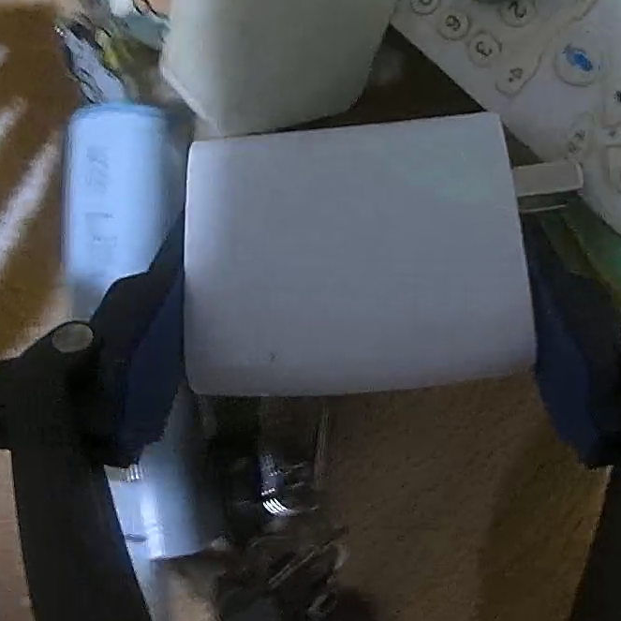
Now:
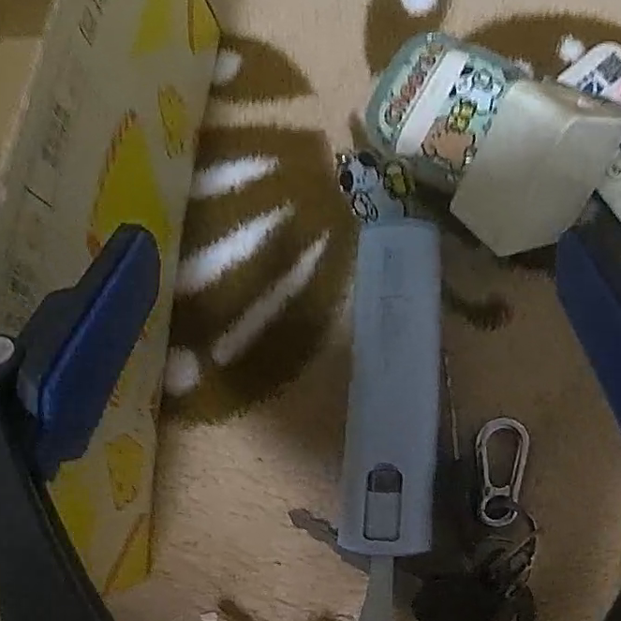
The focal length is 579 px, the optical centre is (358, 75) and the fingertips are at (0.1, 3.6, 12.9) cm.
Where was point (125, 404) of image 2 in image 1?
out of view
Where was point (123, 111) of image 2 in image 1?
out of view
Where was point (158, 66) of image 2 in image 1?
out of view
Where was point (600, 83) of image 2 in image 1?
out of view
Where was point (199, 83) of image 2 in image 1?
out of view
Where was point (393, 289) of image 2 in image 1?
[98, 202]
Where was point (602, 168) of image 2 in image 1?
out of view
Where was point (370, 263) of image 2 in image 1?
[77, 169]
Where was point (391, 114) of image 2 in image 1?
out of view
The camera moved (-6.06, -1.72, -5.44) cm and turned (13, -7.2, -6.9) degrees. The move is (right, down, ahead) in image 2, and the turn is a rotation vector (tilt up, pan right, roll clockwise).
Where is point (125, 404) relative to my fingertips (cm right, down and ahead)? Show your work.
Same point in image 1: out of view, so can't triangulate
Depth ≈ 15.2 cm
Right of the camera ≈ -7.4 cm
Down from the camera ≈ 10.5 cm
Offset = (right, down, depth) − fingertips = (-7.4, 10.5, 15.2) − (0.1, 3.6, 12.9) = (-7.5, 6.9, 2.3) cm
Would the fingertips close on that exact spot? no
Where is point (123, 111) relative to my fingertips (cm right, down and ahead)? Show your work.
Same point in image 1: out of view, so can't triangulate
Depth ≈ 17.0 cm
Right of the camera ≈ -7.4 cm
Down from the camera ≈ 1.1 cm
Offset = (right, down, depth) − fingertips = (-7.4, 1.1, 17.0) − (0.1, 3.6, 12.9) = (-7.5, -2.5, 4.1) cm
Would the fingertips close on that exact spot? no
